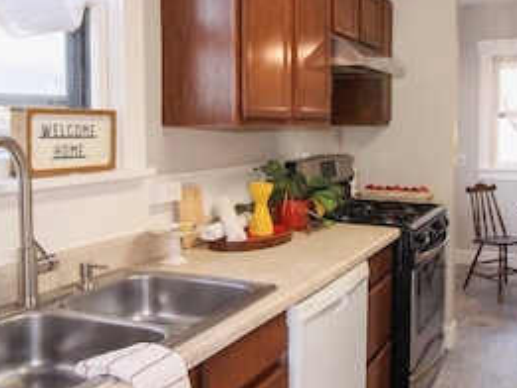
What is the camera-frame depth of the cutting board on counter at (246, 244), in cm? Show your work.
Edge pixels: (206, 246), (292, 236)
True size across the line of sight: about 31.7 cm
Apparent size = sqrt((292 - 206)^2 + (246 - 236)^2) = 87 px
Focal length: about 600 px
Distance = focal length * true size / apparent size = 600 * 31.7 / 87 = 218.6 cm
